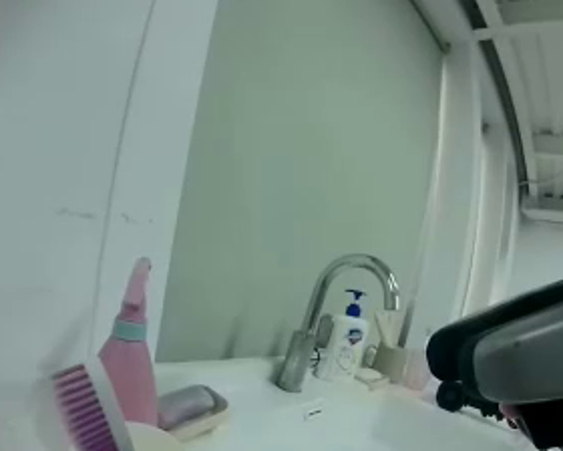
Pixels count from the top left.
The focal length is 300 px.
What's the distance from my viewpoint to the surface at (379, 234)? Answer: 1185 millimetres
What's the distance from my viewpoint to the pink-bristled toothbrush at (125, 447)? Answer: 63 millimetres
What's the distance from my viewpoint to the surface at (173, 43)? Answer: 407 millimetres
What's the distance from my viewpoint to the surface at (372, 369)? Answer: 767 millimetres
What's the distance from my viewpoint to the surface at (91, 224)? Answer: 320 millimetres
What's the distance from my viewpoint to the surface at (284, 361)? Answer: 528 millimetres
